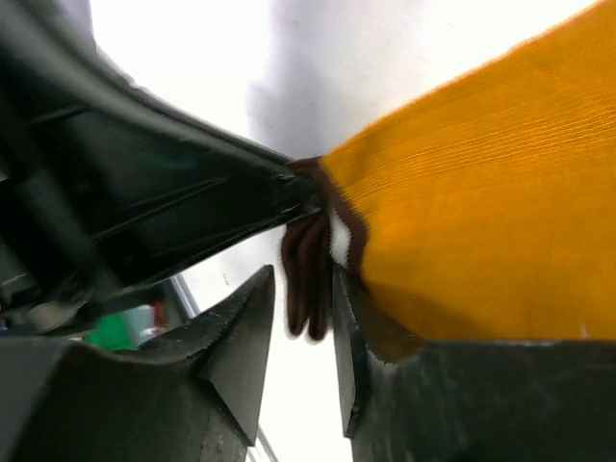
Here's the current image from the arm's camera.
shallower of the point at (324,52) and the point at (51,32): The point at (51,32).
measured distance the point at (347,45) to the point at (51,32): 93 mm.
the point at (347,45) z distance from camera: 136 mm.
